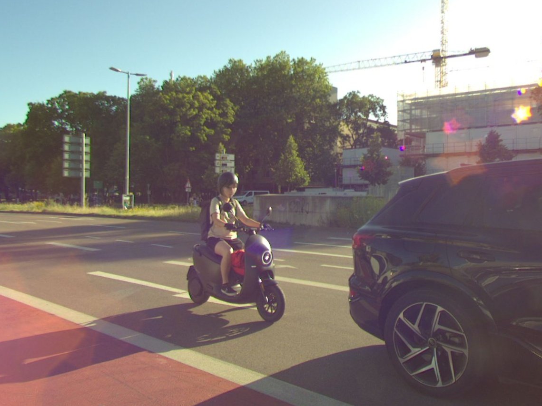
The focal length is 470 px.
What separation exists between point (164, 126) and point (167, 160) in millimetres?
7794

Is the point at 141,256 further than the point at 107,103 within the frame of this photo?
No

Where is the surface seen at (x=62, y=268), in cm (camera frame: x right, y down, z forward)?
(-396, 121, 950)

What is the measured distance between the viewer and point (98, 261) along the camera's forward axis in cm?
1076

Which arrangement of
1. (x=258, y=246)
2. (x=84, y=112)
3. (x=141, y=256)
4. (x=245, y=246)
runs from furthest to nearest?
(x=84, y=112) → (x=141, y=256) → (x=245, y=246) → (x=258, y=246)

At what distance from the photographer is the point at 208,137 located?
69543 mm

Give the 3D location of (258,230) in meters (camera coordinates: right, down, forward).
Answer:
(-0.14, 0.31, 5.60)

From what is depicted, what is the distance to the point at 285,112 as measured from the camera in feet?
258

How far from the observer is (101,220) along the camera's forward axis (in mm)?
25782

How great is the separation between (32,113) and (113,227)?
72571 mm

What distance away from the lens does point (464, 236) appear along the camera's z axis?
307 centimetres

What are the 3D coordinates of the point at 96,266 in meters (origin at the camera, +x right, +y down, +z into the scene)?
(-3.44, 1.22, 9.82)

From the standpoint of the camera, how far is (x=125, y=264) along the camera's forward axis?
10.1 meters

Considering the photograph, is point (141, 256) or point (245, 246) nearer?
point (245, 246)

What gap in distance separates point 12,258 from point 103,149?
6896 centimetres

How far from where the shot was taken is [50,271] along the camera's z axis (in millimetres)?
9440

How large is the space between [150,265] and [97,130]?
7284 cm

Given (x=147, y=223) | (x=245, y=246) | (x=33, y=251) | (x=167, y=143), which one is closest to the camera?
(x=245, y=246)

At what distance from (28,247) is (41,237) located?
10.5 feet

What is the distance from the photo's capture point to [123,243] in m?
14.1

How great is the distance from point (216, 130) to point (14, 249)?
53035 millimetres

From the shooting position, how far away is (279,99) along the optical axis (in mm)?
78203

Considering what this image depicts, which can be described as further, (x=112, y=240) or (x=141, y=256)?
(x=112, y=240)
